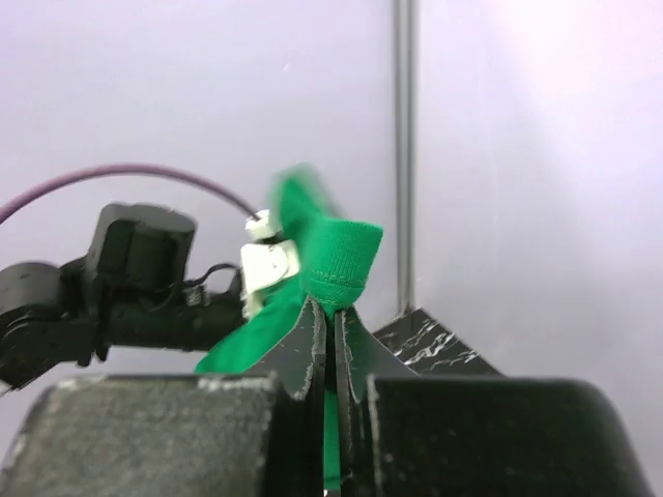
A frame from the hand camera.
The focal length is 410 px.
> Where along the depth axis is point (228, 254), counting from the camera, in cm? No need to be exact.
Approximately 70 centimeters.
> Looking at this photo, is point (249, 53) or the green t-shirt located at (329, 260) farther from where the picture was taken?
Point (249, 53).
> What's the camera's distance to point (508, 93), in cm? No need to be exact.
Approximately 56 centimeters.
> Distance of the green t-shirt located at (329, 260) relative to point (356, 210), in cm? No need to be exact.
Approximately 69 centimeters.
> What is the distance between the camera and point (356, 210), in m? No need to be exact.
Approximately 0.81 meters.
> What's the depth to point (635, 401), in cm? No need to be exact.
Approximately 57 centimeters.
